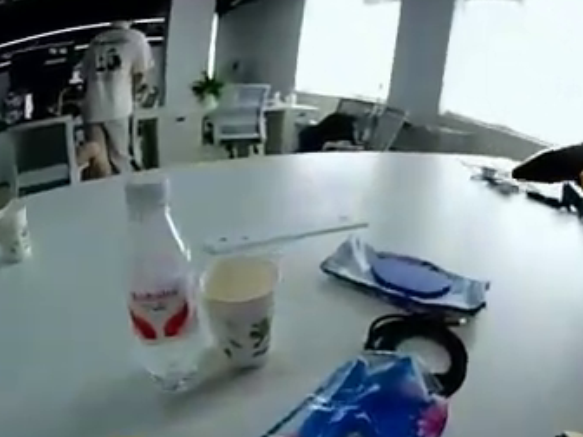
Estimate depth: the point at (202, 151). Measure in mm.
3185 mm.
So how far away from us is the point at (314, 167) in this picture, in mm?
1050 mm.
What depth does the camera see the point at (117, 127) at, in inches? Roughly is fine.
93 in.
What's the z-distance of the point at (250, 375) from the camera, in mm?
303 mm.
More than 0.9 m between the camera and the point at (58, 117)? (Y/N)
Y.
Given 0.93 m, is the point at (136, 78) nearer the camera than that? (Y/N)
N.
